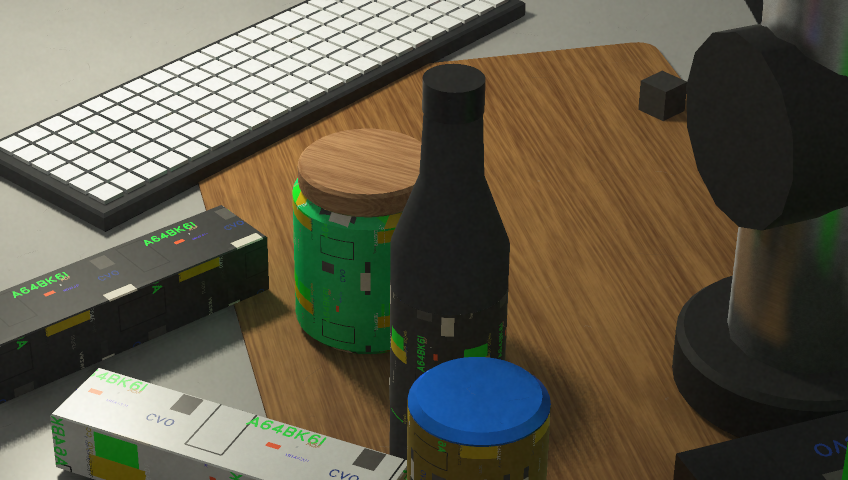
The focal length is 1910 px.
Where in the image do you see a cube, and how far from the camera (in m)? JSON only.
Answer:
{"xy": [662, 95], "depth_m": 1.350}

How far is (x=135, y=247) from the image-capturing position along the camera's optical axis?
1137 mm

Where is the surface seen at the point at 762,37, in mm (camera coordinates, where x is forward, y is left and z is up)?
(961, -170, 102)

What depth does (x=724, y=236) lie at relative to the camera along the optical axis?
1229 millimetres

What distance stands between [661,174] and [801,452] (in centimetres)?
35.0

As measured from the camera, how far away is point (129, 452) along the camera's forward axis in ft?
3.25

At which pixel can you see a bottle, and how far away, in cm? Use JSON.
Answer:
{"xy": [446, 246], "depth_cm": 93.1}

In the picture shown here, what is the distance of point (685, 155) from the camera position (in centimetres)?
131.8

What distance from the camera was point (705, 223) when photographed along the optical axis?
1.24 meters

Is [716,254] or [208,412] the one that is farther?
[716,254]

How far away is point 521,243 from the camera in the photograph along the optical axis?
1219 millimetres

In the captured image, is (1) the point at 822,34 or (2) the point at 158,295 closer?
(1) the point at 822,34

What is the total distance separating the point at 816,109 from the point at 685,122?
0.42 meters

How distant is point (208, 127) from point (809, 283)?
47.5cm

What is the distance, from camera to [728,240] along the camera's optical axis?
1.23 meters

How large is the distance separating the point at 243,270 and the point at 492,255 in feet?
0.83

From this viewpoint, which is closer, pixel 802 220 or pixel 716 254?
pixel 802 220

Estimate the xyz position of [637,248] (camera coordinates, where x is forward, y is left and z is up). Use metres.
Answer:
(1.216, -0.136, -0.005)

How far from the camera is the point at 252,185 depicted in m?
1.28
